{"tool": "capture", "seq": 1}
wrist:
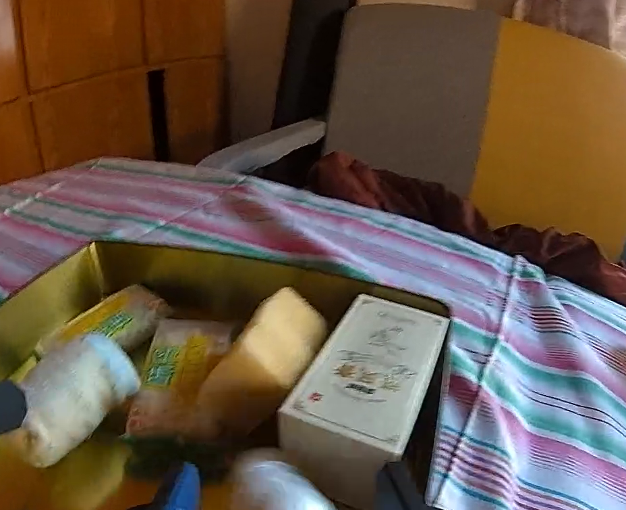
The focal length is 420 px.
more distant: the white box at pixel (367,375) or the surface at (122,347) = surface at (122,347)
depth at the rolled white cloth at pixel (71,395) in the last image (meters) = 0.166
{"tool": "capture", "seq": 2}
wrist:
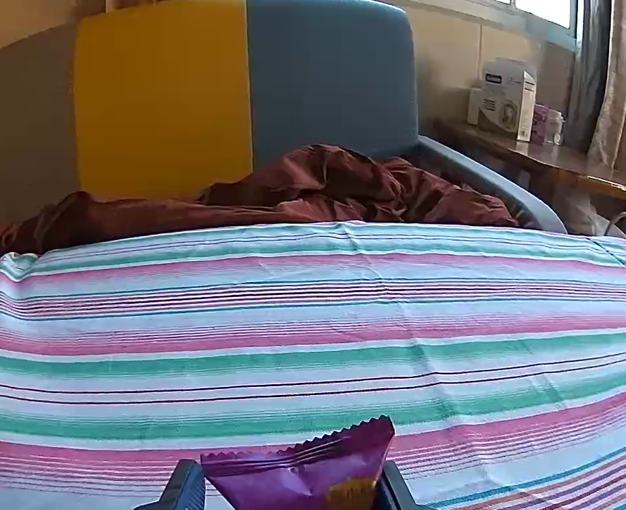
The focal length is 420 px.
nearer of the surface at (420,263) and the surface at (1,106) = surface at (420,263)
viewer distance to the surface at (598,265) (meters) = 0.378
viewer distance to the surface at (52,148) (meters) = 0.765
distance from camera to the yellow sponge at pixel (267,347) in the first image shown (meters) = 0.173
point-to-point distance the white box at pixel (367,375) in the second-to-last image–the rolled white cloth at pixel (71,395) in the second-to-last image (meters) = 0.141
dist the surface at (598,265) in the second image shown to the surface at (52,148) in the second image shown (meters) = 0.980
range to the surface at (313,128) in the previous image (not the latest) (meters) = 0.972
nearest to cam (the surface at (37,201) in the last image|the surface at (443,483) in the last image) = surface at (443,483) in the last image
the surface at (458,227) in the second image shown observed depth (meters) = 0.413
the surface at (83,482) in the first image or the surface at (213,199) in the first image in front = surface at (83,482) in the first image
